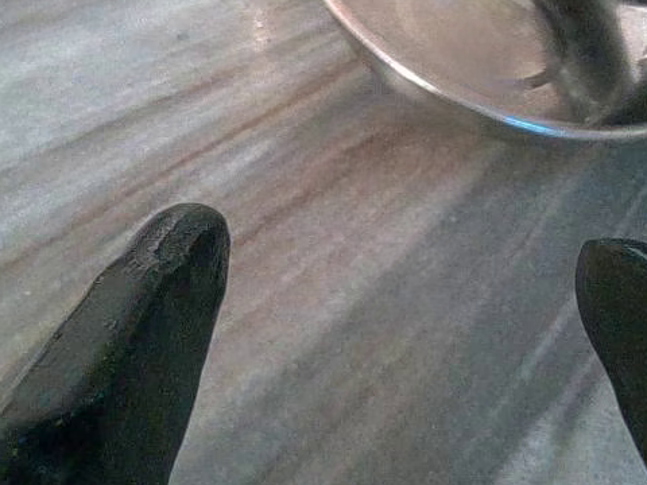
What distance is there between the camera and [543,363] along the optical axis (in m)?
0.135

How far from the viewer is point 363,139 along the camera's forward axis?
0.611ft

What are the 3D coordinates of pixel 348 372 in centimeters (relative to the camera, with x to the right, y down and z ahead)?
(0.6, 3.1, 13.4)

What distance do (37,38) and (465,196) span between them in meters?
0.184

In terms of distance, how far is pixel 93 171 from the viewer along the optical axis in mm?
178

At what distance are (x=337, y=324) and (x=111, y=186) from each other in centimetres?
8.5

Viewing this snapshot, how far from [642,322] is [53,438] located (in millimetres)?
77

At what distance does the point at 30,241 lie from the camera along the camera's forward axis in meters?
0.160

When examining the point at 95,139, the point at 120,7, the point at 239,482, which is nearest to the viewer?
the point at 239,482

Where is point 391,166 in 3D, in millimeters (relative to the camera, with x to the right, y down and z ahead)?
(22, -25, 178)

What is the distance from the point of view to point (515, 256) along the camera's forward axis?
0.509 ft

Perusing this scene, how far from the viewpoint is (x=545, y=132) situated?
0.152m

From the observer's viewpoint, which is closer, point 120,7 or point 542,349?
point 542,349

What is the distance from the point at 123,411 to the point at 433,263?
0.105 meters

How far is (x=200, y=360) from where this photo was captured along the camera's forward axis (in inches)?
3.49

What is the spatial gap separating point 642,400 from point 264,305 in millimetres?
92

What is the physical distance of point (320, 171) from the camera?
0.581 ft

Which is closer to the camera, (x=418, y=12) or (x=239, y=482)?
(x=239, y=482)

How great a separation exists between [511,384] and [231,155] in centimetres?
11.1

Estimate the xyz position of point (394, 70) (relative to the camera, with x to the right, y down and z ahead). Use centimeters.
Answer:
(2.1, -5.1, 15.9)

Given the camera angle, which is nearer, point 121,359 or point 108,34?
point 121,359

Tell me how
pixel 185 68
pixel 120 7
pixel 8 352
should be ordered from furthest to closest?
1. pixel 120 7
2. pixel 185 68
3. pixel 8 352

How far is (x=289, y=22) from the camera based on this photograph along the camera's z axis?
0.232m
